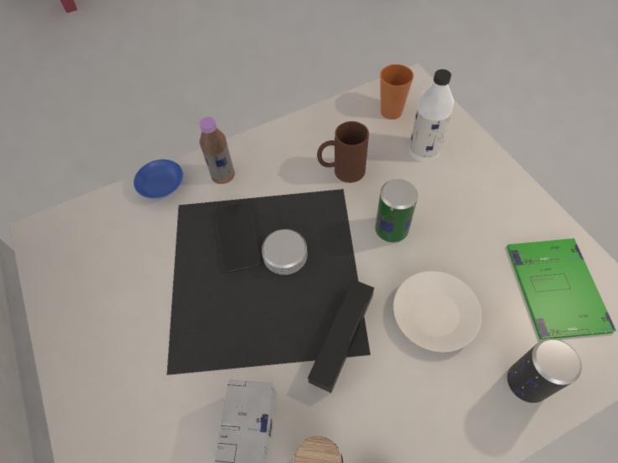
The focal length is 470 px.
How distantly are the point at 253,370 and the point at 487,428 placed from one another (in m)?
0.383

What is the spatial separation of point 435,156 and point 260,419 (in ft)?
2.113

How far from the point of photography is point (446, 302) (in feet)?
2.776

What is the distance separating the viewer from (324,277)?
2.905ft

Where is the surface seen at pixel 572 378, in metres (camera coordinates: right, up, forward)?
(0.362, -0.202, 0.655)

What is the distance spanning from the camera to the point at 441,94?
2.897 ft

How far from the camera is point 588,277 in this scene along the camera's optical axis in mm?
856

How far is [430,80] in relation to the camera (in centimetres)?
115.9

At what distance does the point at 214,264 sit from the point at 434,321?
42.0cm

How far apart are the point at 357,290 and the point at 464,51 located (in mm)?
1741

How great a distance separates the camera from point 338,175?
1001 mm

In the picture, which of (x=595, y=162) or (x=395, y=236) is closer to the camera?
(x=395, y=236)

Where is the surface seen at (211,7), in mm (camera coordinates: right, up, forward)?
(-505, 1155, 2427)

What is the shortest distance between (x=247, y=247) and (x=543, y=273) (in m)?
0.551

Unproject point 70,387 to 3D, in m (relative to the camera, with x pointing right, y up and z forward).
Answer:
(-0.404, -0.264, 0.794)

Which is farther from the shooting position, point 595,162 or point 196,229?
point 595,162

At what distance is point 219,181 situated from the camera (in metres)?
1.007

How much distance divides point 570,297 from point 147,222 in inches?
32.08

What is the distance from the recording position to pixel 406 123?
42.79 inches

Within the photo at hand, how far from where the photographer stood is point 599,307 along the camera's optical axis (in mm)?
825
